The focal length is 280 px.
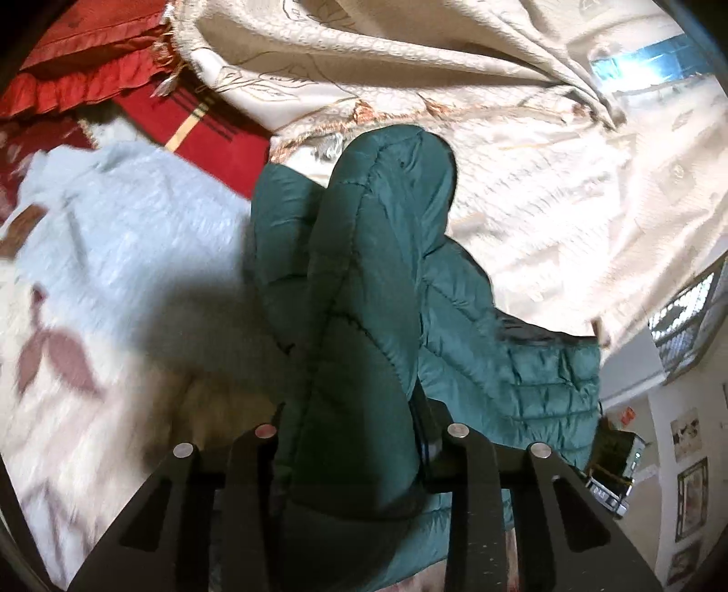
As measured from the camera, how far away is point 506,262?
402mm

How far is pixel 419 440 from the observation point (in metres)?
0.08

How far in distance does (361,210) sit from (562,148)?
341 millimetres

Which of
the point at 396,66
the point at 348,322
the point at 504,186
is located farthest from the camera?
the point at 504,186

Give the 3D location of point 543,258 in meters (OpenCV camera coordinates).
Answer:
(0.310, -0.082, 0.409)

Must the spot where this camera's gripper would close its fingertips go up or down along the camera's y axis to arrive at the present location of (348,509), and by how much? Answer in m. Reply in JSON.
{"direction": "down", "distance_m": 0.018}

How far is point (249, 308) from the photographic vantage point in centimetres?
19.2

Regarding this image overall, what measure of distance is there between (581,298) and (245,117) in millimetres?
623

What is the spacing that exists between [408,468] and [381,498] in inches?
0.48

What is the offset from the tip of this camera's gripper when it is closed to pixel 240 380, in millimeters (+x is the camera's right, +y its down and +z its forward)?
(-80, 14, 35)

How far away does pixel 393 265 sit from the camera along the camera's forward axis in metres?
0.11

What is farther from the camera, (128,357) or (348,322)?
(128,357)

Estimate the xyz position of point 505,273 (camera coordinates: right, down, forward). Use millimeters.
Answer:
(227, -52, 406)

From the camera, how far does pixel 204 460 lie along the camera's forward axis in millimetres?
66

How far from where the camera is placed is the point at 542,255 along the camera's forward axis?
406 mm

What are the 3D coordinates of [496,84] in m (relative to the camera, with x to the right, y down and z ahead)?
(0.164, -0.275, 0.236)

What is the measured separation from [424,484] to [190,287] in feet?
0.60

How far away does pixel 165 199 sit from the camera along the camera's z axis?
0.15m

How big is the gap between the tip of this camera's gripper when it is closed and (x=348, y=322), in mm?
51

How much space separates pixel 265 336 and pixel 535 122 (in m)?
0.38

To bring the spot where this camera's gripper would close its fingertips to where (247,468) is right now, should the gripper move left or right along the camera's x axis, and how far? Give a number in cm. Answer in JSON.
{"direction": "left", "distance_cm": 3.1}

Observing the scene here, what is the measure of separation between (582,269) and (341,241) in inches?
21.77

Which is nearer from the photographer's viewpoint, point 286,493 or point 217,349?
point 286,493

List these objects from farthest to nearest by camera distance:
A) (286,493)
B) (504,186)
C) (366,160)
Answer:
(504,186) → (366,160) → (286,493)

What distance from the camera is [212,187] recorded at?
201 mm

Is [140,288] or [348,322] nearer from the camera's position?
[348,322]

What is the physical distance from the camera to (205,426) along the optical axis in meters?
0.14
